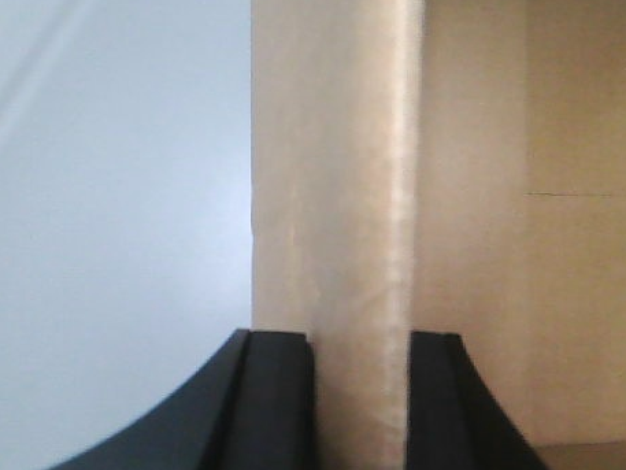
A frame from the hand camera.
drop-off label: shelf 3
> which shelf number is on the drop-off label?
Shelf 3
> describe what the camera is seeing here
A close-up of a tan cardboard-like wall between two black gripper fingers, with a smooth pale grey-blue surface on the left and more brown panels on the right.
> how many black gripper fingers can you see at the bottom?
Two black gripper fingers are visible.
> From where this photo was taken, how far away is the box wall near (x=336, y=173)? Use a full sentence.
The scene depth at the box wall near (x=336, y=173) is 10.8 cm.
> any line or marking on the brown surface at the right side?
Yes, a thin dark horizontal line runs across it.
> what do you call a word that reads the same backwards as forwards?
A palindrome
